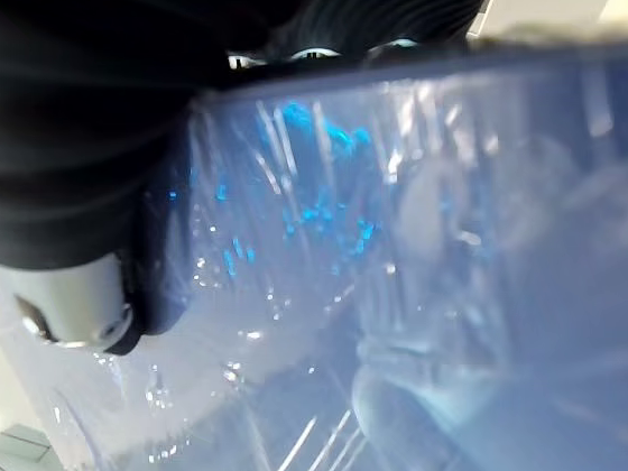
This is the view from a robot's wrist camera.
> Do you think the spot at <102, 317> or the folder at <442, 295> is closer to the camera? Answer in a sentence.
In the comparison between the spot at <102, 317> and the folder at <442, 295>, the closer to the camera is the folder at <442, 295>.
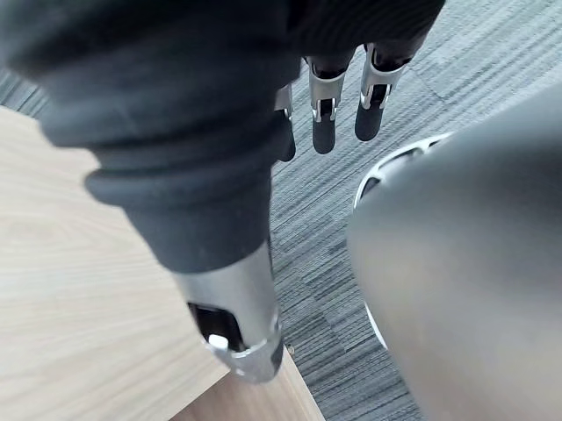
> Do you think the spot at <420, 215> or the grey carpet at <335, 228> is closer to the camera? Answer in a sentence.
In the comparison between the spot at <420, 215> and the grey carpet at <335, 228>, the closer to the camera is the spot at <420, 215>.
